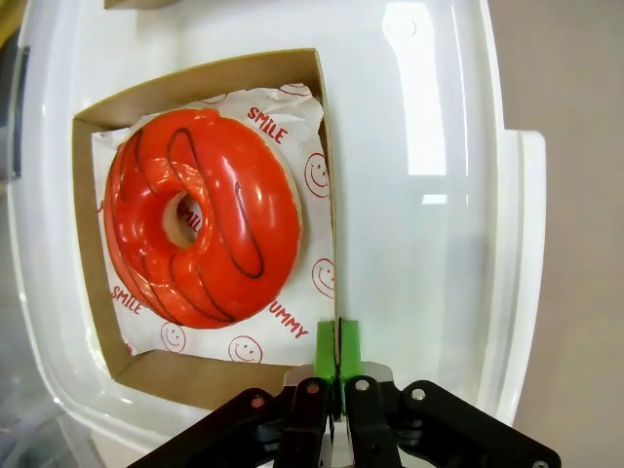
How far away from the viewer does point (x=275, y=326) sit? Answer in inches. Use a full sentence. In this image, the depth of point (x=275, y=326) is roughly 6.5in.
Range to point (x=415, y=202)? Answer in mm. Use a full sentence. In this image, the depth of point (x=415, y=202) is roughly 142mm.
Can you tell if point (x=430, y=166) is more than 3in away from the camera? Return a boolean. true
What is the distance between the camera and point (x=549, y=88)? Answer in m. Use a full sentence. Along the camera's viewing axis, point (x=549, y=88) is 0.123m out.
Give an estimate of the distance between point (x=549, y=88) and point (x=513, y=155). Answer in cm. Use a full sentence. Point (x=549, y=88) and point (x=513, y=155) sit about 5.6cm from each other.
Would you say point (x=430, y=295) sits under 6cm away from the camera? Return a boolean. false
